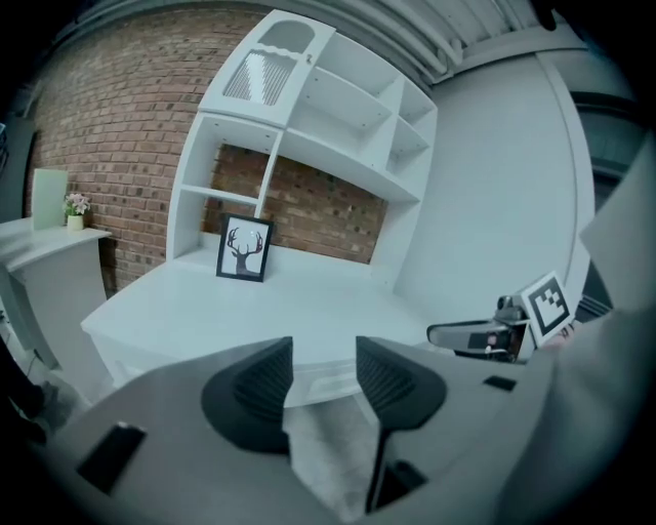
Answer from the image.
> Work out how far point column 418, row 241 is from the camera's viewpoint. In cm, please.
102.1
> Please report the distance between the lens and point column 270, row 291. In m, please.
0.448
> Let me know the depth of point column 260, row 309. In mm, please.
352
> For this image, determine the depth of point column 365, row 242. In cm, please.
102.4
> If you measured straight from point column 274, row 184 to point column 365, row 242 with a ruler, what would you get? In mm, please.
666
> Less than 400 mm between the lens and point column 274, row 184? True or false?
false
